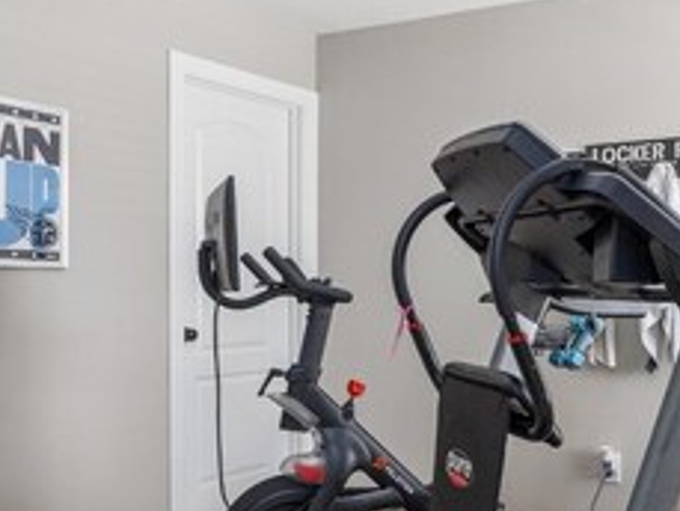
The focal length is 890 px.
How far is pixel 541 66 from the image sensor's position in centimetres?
388

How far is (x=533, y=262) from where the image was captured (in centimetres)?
203

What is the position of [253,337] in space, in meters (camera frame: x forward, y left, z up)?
(4.37, 0.36, -0.39)

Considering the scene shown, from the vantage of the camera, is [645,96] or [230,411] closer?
[645,96]

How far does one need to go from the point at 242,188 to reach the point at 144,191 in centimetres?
55

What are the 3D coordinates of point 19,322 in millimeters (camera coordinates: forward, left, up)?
(3526, 1079, -243)

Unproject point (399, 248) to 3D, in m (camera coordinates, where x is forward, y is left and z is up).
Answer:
(2.03, -0.14, 0.02)

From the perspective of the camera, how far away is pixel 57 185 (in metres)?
3.63

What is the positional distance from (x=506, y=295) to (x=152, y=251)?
2.68m

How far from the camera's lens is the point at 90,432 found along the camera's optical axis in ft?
12.2

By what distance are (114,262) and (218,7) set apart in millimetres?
1246

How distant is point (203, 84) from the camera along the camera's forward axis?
419 cm

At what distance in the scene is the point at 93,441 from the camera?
372cm

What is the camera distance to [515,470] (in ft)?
12.9

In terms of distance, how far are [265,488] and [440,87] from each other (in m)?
2.19

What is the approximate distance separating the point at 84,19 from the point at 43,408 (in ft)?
4.79

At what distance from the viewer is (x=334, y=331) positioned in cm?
452

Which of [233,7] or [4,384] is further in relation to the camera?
[233,7]

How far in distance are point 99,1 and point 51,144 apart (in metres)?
0.61

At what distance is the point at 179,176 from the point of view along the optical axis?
405 cm
